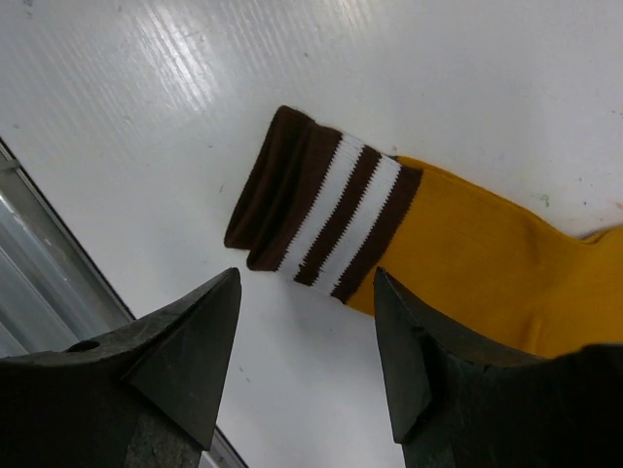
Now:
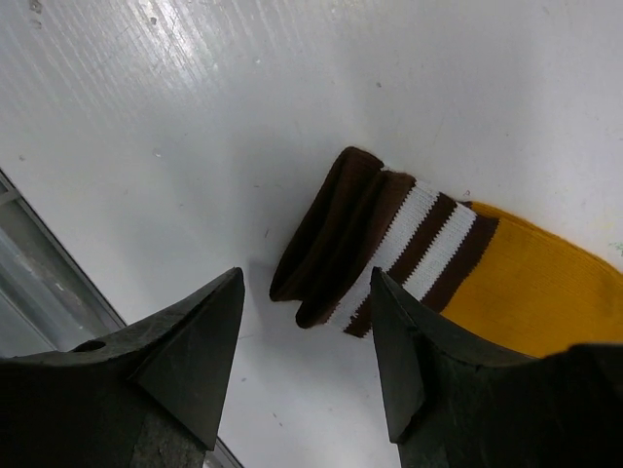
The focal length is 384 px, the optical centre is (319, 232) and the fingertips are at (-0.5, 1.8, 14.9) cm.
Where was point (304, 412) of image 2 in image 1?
[266, 367]
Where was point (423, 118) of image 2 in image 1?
[345, 80]
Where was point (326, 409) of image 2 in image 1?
[286, 363]
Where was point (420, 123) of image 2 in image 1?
[342, 84]
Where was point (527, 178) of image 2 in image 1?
[445, 133]
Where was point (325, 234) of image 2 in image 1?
[266, 184]
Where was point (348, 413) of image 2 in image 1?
[308, 368]
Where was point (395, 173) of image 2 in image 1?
[322, 126]
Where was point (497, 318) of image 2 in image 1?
[433, 265]
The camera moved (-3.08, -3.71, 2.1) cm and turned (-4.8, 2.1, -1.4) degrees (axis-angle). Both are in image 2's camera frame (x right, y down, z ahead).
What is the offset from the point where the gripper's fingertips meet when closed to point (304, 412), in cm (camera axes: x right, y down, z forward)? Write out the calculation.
Match in image 1: (266, 367)
Lens distortion: small
With the camera's turn undone = (266, 367) rotated by (4.8, -2.1, 1.4) degrees = (250, 331)
Disparity in y = 331 - 412 = -81 px
Pixels from centre = 331 - 232 = 99 px
Depth = (focal length * move down - pixels from centre * move ahead) / disparity = (384 * (-3.71) - 99 * 2.1) / (-81) = (-1424.64 - 207.9) / (-81) = -1632.54 / (-81) = 20.2 cm
Right of the camera = (x - centre x) * depth / focal length = (304 - 319) * 20.2 / 384 = -0.8 cm
Down from the camera = (y - centre y) * depth / focal length = (412 - 232) * 20.2 / 384 = 9.5 cm
Offset = (right, down, depth) - fingertips = (-0.8, 9.5, 20.2) - (-0.5, 1.8, 14.9) = (-0.3, 7.7, 5.3) cm
Between the fingers? no
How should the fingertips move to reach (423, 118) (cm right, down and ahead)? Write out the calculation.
Match in image 1: (345, 80)
Lens distortion: small
With the camera's turn undone = (345, 80) rotated by (4.8, -2.1, 1.4) degrees = (336, 42)
Disparity in x = 336 - 423 = -87 px
Pixels from centre = 336 - 319 = 17 px
Depth = (focal length * move right - pixels from centre * move ahead) / disparity = (384 * (-3.08) - 17 * 2.1) / (-87) = (-1182.72 - 35.7) / (-87) = -1218.42 / (-87) = 14.0 cm
Right of the camera = (x - centre x) * depth / focal length = (423 - 319) * 14.0 / 384 = 3.8 cm
Down from the camera = (y - centre y) * depth / focal length = (118 - 232) * 14.0 / 384 = -4.2 cm
Offset = (right, down, depth) - fingertips = (3.8, -4.2, 14.0) - (-0.5, 1.8, 14.9) = (4.3, -6.0, -0.9) cm
Between the fingers? no
